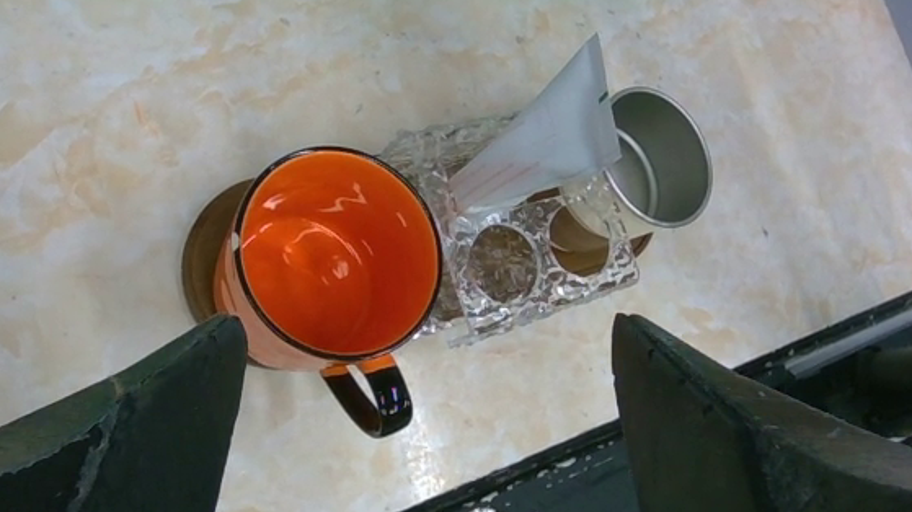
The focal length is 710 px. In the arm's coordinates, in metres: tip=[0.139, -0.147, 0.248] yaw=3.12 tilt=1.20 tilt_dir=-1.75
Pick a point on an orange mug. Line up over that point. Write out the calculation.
Orange mug: pixel (330, 258)
Spot straight below the gripper: (246, 405)
Gap right in the image ≈ 0.032 m
Gap up in the image ≈ 0.074 m
Image right, in the arm's axes = (cos(yaw), sin(yaw)) = (cos(3.12), sin(3.12)) = (-1.000, 0.022)
Image up, in the arm's axes = (-sin(yaw), cos(yaw)) = (-0.022, -1.000)
Move = gap right × image right + gap up × image up = 0.032 × (-1.000, 0.022) + 0.074 × (-0.022, -1.000) = (-0.034, -0.073) m
New position = tip + move = (0.139, -0.147) + (-0.034, -0.073) = (0.105, -0.220) m
Distance to move = √((-0.034)² + (-0.073)²) = 0.081 m
Lined up to begin with (within 0.02 m)? 0.081 ≥ 0.02, so no
